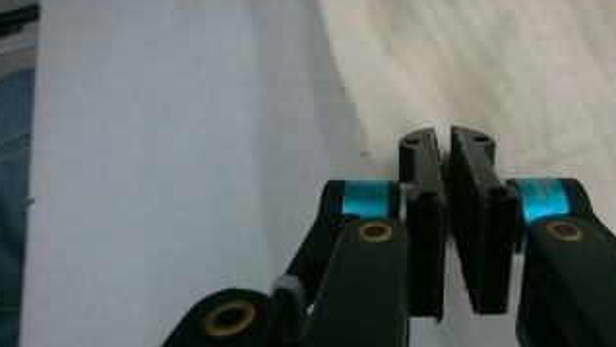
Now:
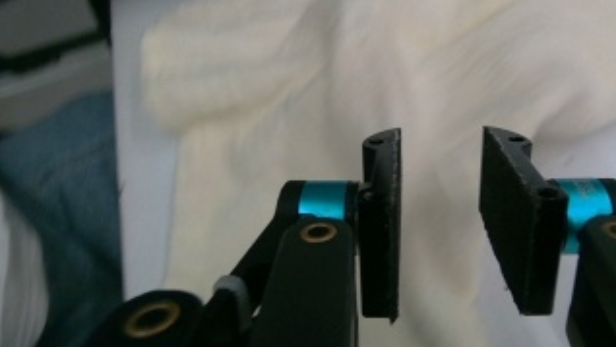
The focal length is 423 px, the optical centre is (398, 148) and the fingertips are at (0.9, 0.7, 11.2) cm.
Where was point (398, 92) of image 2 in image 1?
[390, 91]
